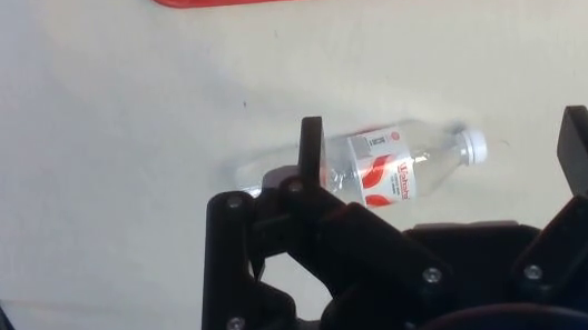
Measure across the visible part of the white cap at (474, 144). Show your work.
Physical span ≈ 3.1 cm
Opposite edges: (471, 129), (479, 162)
Span in pixels = √((479 − 471)² + (162 − 129)²) = 34 px
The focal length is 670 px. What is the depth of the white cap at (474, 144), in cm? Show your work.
Distance = focal length × physical span ÷ span in pixels = 670 × 3.1 ÷ 34 = 61.1 cm
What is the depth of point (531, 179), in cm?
70.8
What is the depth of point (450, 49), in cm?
58.2
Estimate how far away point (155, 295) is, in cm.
72.3
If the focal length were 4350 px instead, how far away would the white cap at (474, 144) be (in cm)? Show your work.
Distance = focal length × physical span ÷ span in pixels = 4350 × 3.1 ÷ 34 = 396.6 cm
